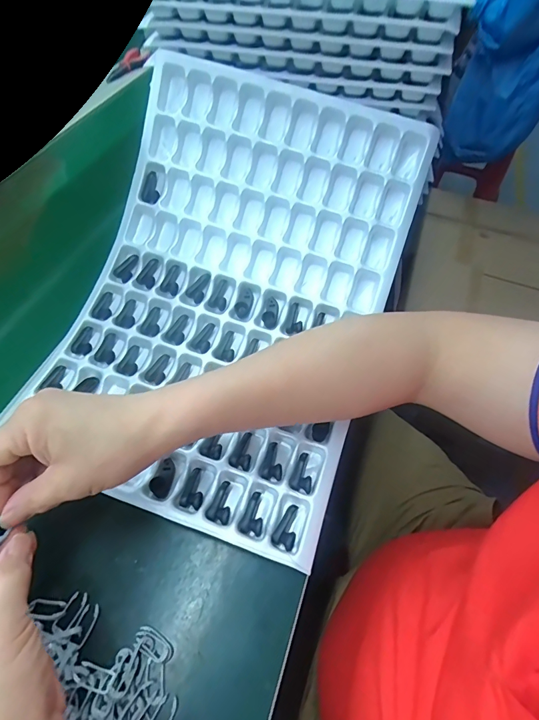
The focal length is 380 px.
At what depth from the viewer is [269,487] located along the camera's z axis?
347mm

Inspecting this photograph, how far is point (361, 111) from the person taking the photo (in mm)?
405

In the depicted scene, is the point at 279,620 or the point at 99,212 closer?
the point at 279,620

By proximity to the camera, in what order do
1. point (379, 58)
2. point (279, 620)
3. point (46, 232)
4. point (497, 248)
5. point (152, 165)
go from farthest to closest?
1. point (497, 248)
2. point (46, 232)
3. point (152, 165)
4. point (379, 58)
5. point (279, 620)

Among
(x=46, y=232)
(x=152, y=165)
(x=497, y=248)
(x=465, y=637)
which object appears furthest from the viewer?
(x=497, y=248)

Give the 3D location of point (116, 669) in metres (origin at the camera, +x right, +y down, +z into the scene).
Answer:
(-0.112, 0.225, 0.276)

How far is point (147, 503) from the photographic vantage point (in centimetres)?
33.2

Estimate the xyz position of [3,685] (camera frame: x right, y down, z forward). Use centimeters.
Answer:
(-13.6, 16.6, 19.3)

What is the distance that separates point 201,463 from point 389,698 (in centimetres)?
23.2

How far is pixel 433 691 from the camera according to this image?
0.826 feet

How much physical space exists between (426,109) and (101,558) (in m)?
0.54

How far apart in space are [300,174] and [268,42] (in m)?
0.13

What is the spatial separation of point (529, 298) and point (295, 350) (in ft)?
3.78

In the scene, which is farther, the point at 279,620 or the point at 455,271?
the point at 455,271

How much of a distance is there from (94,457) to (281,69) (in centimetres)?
43.6

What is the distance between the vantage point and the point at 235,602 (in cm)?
30.9

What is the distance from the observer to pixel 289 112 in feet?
1.36

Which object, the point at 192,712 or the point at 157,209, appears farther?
the point at 157,209

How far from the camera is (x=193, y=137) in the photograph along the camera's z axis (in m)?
0.43

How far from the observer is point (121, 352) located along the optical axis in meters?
0.42

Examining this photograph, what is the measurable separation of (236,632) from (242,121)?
49.8 centimetres

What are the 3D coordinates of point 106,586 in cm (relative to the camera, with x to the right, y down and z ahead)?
(-13.4, 18.6, 31.0)

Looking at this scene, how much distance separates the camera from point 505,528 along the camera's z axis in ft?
0.89
